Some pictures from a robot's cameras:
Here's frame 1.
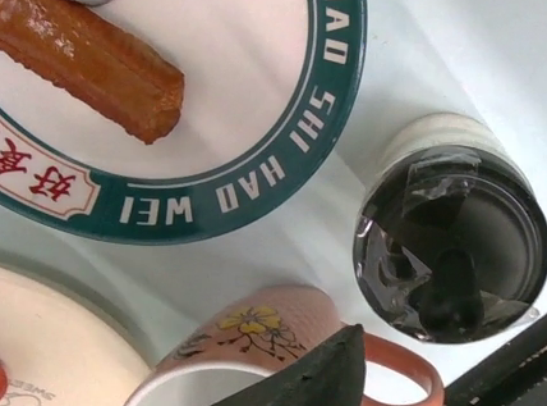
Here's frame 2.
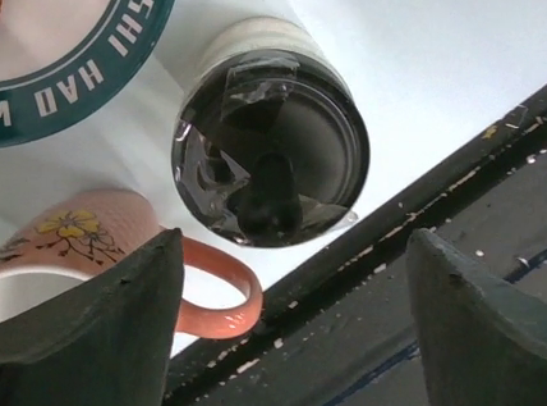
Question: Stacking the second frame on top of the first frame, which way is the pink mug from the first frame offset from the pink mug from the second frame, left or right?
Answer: Right

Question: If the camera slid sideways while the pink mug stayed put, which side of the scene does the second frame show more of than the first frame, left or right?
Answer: Right

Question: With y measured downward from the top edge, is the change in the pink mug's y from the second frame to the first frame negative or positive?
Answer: Positive

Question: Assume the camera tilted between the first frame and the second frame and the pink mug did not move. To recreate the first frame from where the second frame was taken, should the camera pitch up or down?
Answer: Up

